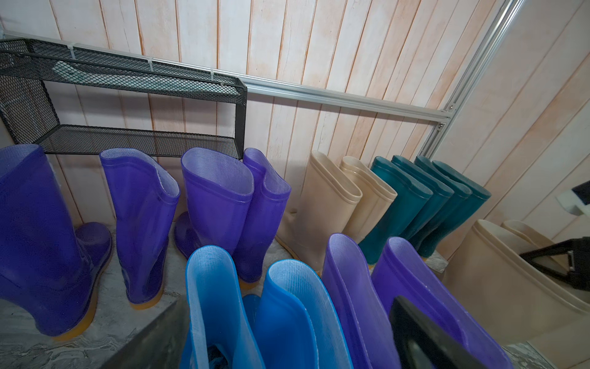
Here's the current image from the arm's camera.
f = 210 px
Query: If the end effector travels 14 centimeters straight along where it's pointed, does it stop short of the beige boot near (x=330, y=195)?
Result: yep
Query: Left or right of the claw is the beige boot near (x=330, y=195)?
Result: The beige boot near (x=330, y=195)? right.
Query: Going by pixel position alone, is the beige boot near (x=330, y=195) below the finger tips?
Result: Nope.
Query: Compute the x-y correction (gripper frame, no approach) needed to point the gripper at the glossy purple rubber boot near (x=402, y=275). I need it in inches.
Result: In the gripper's frame, pointing the fingers straight at the glossy purple rubber boot near (x=402, y=275) calls for a shift of 5.4 inches right and 4.4 inches down.
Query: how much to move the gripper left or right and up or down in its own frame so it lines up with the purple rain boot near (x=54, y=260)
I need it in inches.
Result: The alignment correction needed for the purple rain boot near (x=54, y=260) in the tool frame is 13.2 inches left and 5.1 inches down.
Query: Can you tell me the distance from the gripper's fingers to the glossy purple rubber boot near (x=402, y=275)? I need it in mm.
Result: Close to 211 millimeters.
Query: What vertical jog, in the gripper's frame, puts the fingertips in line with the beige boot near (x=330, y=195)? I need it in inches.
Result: The gripper's vertical error to the beige boot near (x=330, y=195), expressed in its own frame, is 4.1 inches down.
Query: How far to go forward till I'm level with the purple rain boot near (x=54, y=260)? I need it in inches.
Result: Approx. 6.2 inches.
